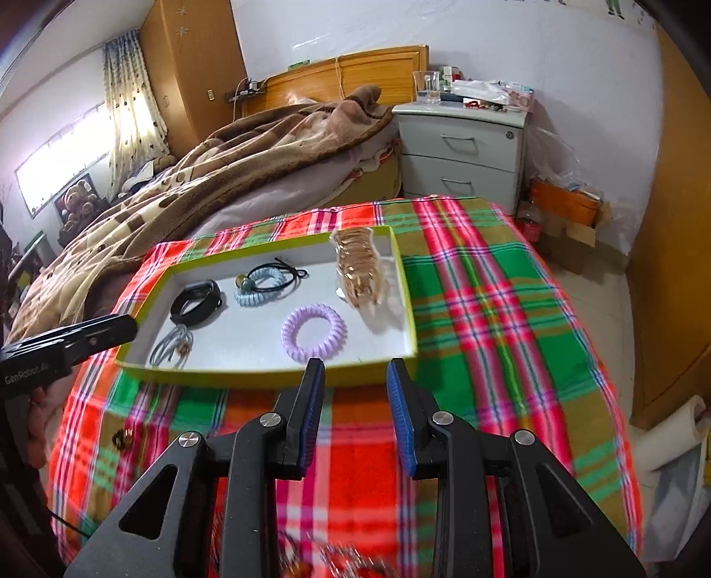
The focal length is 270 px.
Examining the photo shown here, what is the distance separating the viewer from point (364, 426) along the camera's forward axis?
0.16 meters

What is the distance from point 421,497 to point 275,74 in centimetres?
200.4

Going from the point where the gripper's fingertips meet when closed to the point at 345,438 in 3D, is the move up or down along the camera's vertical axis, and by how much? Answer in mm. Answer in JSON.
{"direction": "down", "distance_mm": 53}

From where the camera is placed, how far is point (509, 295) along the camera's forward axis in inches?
8.43

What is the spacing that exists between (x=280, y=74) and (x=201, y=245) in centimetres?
161.7

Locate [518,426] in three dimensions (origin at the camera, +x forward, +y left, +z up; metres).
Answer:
(0.141, -0.108, -0.083)

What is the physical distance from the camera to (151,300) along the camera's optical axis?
0.844 ft

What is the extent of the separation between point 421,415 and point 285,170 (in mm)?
628

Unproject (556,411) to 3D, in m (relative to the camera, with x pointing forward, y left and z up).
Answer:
(0.138, -0.140, -0.078)

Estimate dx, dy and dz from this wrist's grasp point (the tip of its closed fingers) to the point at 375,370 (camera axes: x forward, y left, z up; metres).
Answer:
(0.037, -0.013, -0.008)

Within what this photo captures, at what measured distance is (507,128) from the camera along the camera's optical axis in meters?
0.55

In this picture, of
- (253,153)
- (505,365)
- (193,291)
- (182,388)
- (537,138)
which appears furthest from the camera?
(253,153)

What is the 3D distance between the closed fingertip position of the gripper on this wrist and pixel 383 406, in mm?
58

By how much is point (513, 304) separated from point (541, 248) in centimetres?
93.1

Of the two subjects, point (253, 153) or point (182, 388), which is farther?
point (253, 153)

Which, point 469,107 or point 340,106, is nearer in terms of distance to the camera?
point 469,107

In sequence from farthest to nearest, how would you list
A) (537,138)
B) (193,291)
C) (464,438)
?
1. (537,138)
2. (193,291)
3. (464,438)

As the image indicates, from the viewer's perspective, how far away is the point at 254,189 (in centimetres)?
55.9

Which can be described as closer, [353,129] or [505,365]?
[505,365]

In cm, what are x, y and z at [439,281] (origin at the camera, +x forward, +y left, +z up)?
(24.5, -7.9, 1.6)

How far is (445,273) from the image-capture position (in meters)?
0.25

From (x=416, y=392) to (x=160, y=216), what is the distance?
0.64m

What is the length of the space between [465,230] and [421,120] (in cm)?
60.2

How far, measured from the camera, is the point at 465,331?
20.0 centimetres

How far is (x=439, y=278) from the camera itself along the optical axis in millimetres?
246

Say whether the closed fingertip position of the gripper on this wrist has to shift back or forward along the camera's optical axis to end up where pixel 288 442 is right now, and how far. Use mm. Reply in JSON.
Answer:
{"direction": "back", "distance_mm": 58}

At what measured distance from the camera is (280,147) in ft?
2.08
